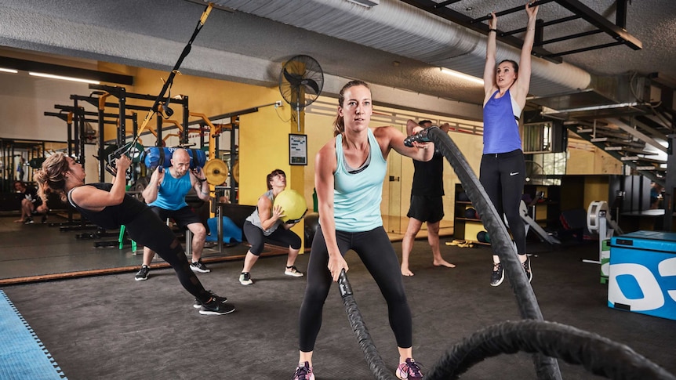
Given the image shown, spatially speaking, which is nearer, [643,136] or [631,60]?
[631,60]

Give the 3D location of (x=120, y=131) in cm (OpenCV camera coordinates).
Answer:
(-266, -72, 524)

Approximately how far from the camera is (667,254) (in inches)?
119

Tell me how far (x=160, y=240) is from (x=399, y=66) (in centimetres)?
409

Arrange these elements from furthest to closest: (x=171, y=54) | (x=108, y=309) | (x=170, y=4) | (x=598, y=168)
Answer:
(x=598, y=168) → (x=171, y=54) → (x=170, y=4) → (x=108, y=309)

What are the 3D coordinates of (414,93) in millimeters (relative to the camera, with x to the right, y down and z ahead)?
(1299, -1638, 7289)

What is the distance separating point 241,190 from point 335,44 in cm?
269

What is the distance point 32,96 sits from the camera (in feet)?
36.4

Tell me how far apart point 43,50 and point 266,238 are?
2817mm

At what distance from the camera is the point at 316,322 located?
1.88 m

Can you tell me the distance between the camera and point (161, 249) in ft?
9.21

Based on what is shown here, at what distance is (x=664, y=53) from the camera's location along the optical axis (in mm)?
5309

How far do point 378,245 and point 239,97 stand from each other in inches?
208

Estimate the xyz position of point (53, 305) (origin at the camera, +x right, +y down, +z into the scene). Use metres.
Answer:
(-2.14, 0.87, 3.24)

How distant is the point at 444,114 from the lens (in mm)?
7930

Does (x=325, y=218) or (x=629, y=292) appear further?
(x=629, y=292)

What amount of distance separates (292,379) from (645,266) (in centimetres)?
272

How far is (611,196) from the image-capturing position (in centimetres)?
711

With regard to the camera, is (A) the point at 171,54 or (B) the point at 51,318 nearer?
(B) the point at 51,318

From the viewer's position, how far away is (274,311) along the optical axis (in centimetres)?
315

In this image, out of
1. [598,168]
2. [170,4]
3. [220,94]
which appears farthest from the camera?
[598,168]

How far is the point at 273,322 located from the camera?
9.53 feet

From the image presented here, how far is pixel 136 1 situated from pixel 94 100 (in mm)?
3409
